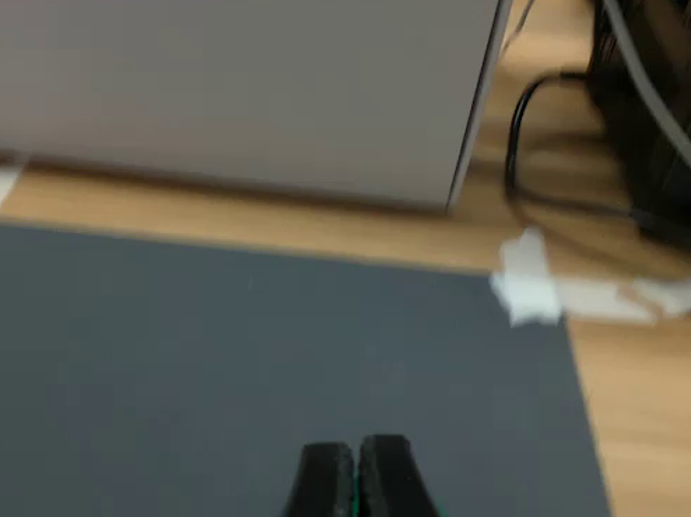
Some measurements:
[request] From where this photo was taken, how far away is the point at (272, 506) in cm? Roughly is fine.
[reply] 41 cm
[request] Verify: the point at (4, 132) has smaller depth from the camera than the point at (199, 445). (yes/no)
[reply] no
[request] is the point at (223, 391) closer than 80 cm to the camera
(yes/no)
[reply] yes
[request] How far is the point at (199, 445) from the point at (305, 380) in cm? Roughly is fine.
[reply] 7 cm
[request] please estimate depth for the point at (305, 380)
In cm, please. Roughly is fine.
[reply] 47 cm
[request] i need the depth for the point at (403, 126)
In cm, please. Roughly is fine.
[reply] 58 cm
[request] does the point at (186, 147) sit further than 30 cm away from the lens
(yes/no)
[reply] yes
